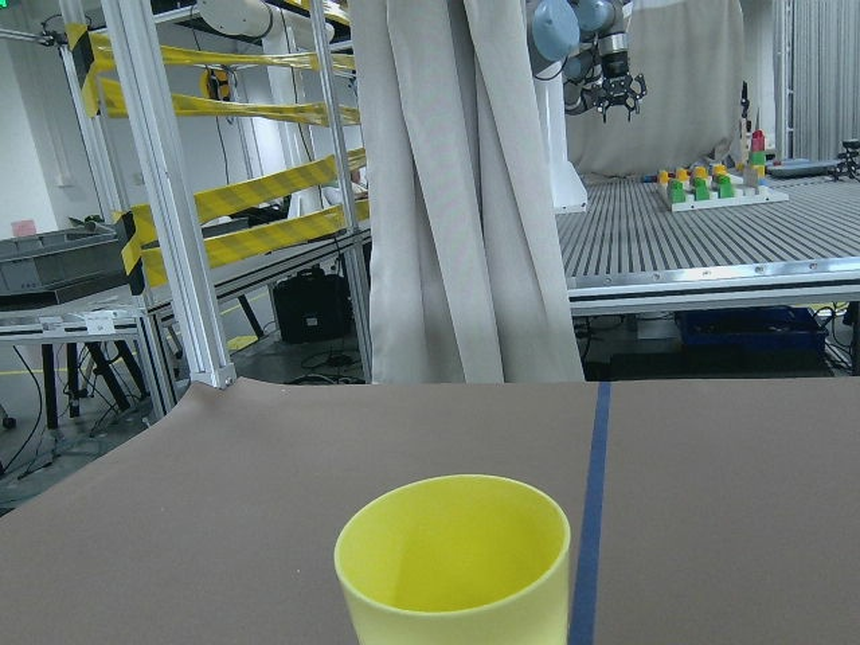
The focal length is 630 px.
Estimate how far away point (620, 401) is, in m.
0.500
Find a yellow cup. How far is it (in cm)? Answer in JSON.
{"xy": [454, 558], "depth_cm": 24.2}
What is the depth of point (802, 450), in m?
0.395
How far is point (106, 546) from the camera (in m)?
0.389
